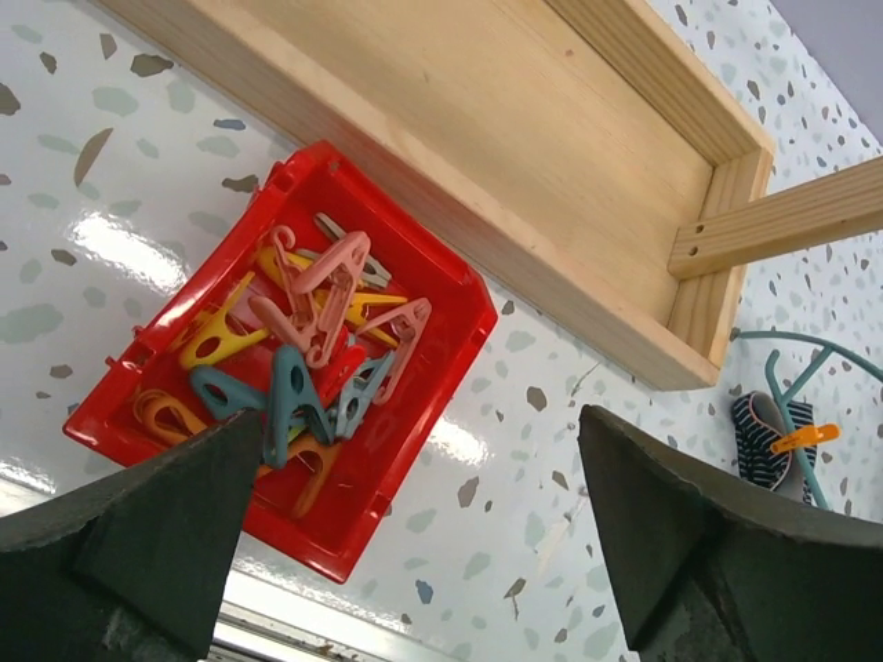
**Question:** Would 'it's to the left of the teal clip at pixel (356,393)' be a correct hint for locating the orange clip at pixel (810,435) in this photo?
**Answer:** no

**Question:** Which way should I push the orange clip at pixel (810,435) to get it closer to the teal clip at pixel (356,393): right or left, from the camera's view?
**Answer:** left

**Question:** Does reaching the teal clip at pixel (356,393) with the camera take a longer move than reaching the orange clip at pixel (810,435)?
**Answer:** no

**Question:** Flicking between left and right images of a stereo camera here, which would appear to jump less: the teal clip at pixel (356,393) or the orange clip at pixel (810,435)?
**Answer:** the orange clip

